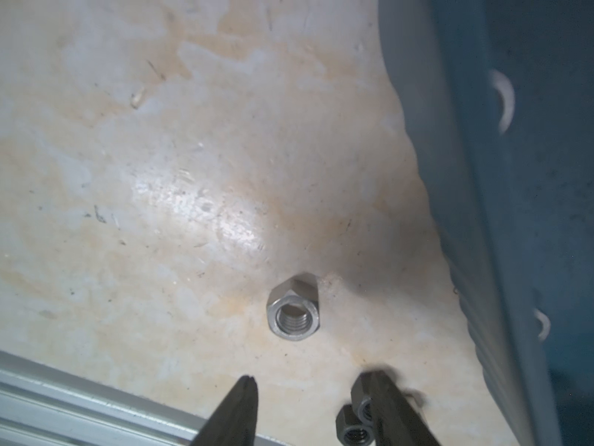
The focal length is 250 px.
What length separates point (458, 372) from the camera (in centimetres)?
13.5

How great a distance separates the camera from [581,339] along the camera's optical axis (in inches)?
4.77

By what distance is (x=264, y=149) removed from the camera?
10.3 cm

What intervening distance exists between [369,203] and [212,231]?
0.232ft

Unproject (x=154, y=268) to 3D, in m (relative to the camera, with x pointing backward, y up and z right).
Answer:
(-0.123, -0.021, -0.067)

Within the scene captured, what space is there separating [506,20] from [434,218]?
6.8 cm

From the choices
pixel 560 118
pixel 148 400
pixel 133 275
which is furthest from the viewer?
pixel 148 400

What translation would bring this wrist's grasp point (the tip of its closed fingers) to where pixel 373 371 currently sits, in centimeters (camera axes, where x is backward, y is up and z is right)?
(-4.5, -2.5, 3.7)

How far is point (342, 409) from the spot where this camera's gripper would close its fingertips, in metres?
0.07

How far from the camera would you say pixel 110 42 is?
94mm

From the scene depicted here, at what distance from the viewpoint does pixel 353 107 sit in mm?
95

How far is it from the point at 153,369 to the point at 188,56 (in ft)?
0.48

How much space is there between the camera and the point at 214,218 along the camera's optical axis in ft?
0.37

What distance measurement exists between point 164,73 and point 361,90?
7.2 cm

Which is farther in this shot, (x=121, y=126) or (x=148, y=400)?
(x=148, y=400)

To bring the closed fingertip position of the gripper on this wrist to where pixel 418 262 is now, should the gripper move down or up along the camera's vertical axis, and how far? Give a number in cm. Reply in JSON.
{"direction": "up", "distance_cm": 3.8}

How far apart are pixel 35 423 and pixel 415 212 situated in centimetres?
25.0

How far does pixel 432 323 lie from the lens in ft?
0.41

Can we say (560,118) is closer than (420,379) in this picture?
Yes

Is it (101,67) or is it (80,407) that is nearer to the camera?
(101,67)

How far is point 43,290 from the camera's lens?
0.425 ft

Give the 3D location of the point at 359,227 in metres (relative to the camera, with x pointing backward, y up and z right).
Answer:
(-0.110, -0.002, 0.029)

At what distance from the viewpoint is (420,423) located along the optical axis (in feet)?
0.21

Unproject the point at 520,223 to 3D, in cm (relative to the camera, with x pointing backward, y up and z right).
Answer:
(-10.4, 0.0, 10.0)

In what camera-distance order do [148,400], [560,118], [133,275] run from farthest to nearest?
[148,400] → [133,275] → [560,118]

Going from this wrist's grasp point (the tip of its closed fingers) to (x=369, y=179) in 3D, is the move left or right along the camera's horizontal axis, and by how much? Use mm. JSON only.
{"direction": "right", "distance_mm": 23}
